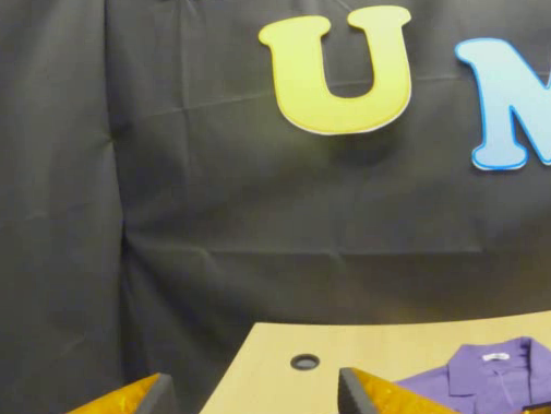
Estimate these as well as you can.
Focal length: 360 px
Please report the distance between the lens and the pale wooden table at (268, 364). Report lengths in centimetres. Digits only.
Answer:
65
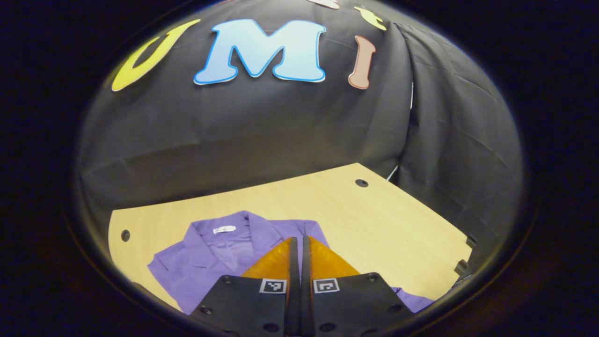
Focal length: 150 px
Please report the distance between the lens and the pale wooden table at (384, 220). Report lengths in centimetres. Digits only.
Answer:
37
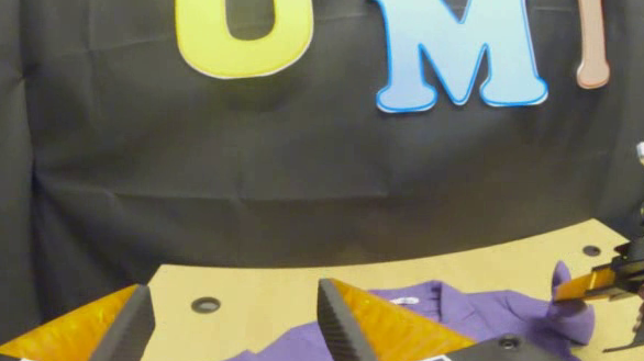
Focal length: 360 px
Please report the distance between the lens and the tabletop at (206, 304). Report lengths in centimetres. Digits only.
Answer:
66
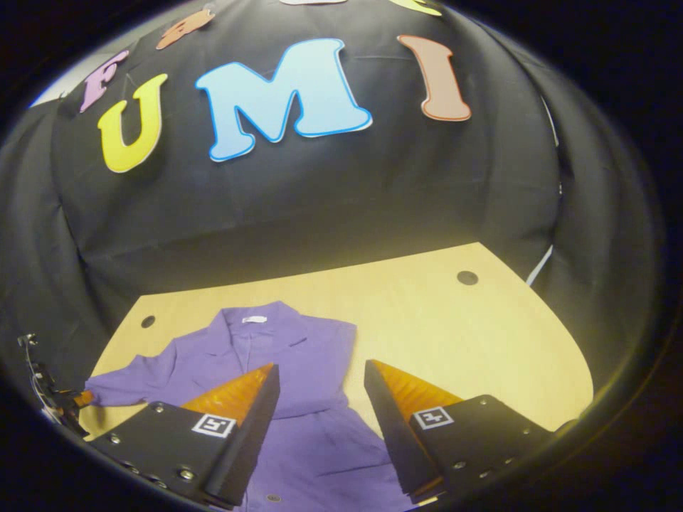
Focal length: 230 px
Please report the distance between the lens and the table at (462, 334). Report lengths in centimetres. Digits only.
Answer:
37
